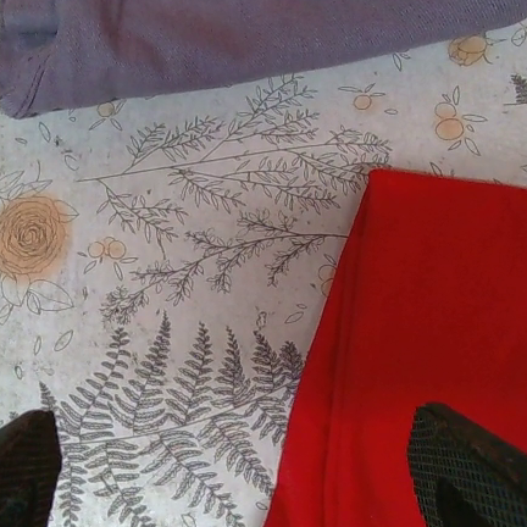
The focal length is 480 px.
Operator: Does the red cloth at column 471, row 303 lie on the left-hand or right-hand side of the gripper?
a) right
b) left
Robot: a
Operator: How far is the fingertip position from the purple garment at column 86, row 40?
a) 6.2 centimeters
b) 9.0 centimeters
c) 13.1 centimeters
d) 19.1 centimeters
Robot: d
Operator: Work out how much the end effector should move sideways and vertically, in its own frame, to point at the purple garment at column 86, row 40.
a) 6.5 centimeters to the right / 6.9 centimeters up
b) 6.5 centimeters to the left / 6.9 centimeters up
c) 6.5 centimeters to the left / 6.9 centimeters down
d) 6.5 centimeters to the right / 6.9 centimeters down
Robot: b
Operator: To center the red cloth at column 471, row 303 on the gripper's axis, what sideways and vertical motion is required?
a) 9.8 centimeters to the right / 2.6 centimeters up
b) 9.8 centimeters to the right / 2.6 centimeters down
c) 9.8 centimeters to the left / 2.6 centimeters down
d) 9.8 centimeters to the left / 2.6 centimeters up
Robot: b
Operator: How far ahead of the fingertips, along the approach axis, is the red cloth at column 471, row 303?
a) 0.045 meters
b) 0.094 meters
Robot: b
